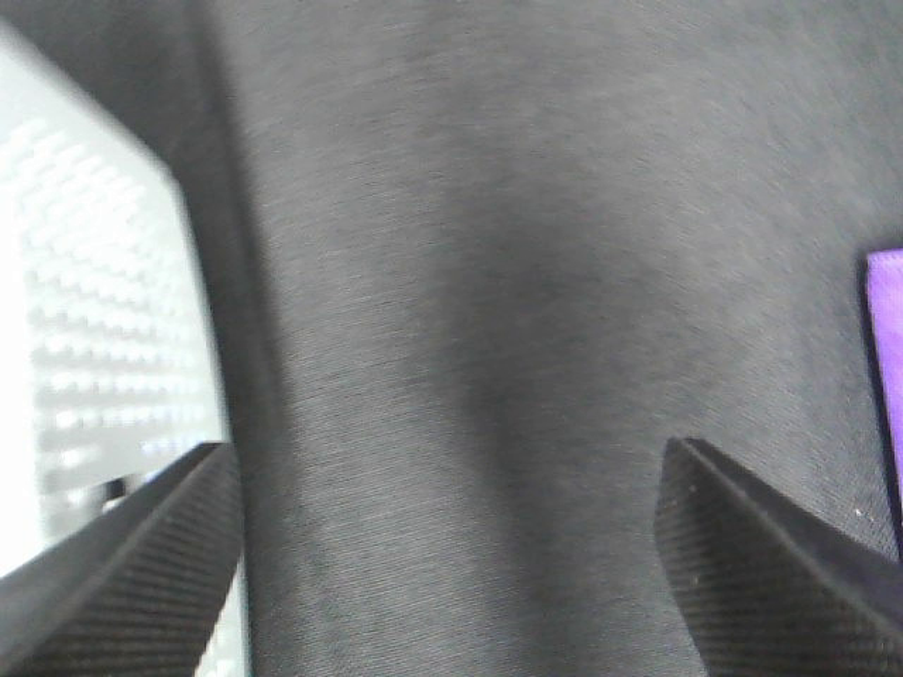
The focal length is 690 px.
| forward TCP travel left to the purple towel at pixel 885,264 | 0.178m |
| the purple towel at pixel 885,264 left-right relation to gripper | right |
